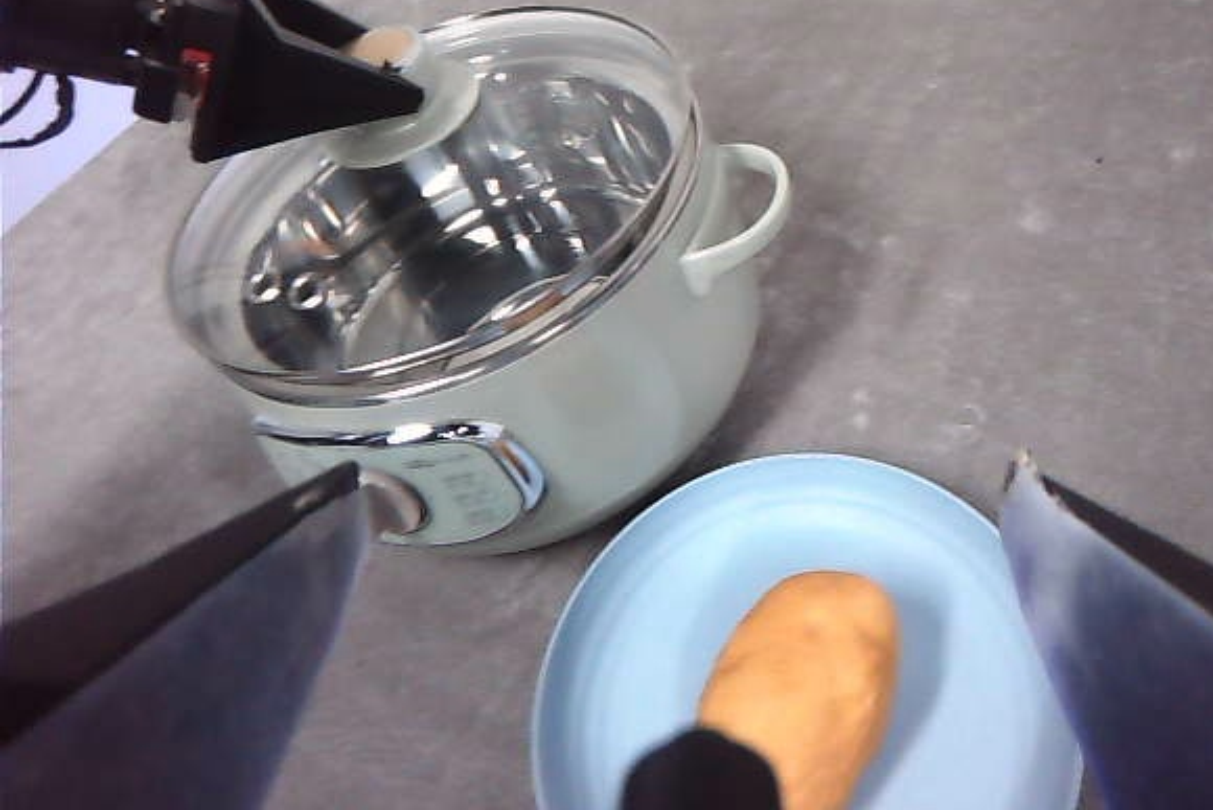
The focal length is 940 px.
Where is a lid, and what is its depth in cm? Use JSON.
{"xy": [383, 260], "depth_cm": 47.9}
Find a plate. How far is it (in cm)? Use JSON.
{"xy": [977, 737], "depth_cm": 5.4}
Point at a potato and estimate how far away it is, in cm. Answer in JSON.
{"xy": [802, 685], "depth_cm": 8.0}
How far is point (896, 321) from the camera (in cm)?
48.1
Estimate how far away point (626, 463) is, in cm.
39.8
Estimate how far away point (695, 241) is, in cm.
38.0
